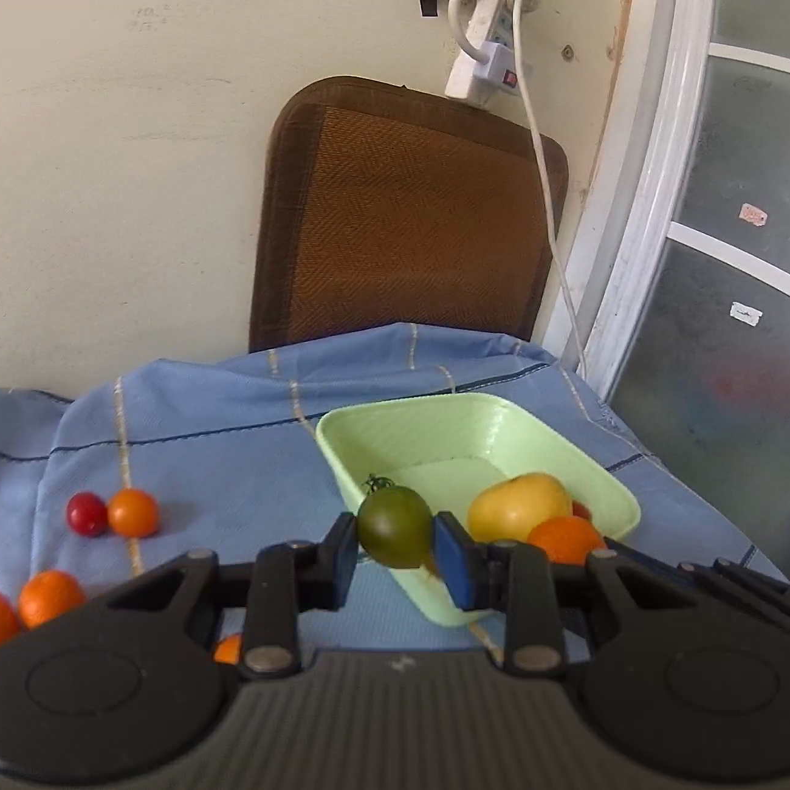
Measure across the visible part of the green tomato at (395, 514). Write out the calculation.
Physical span ≈ 2.8 cm
Edges: (395, 485), (395, 567)
Apparent span = 567 − 485 = 82 px
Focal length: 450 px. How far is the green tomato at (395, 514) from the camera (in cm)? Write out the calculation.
Distance = focal length × physical span ÷ apparent span = 450 × 2.8 ÷ 82 = 15.4 cm
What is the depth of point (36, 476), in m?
0.24
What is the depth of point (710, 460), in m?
0.46
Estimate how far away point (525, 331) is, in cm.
58.9
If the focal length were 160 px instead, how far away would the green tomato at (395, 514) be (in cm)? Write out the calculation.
Distance = focal length × physical span ÷ apparent span = 160 × 2.8 ÷ 82 = 5.5 cm
